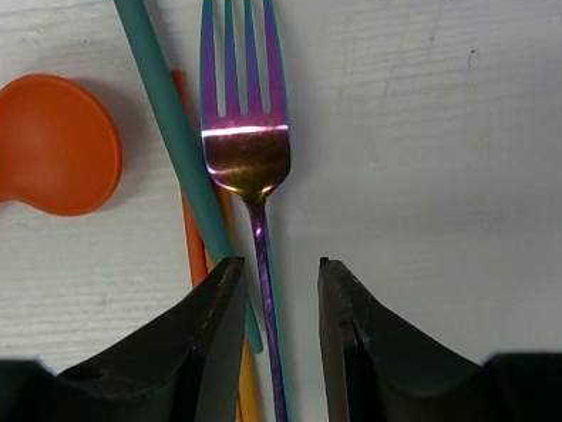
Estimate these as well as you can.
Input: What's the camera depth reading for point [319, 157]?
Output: 16.5 centimeters
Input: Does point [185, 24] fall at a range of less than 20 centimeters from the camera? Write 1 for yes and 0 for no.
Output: 1
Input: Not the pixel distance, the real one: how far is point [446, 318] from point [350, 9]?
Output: 10.1 centimeters
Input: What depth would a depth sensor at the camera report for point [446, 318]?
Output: 18.1 centimeters
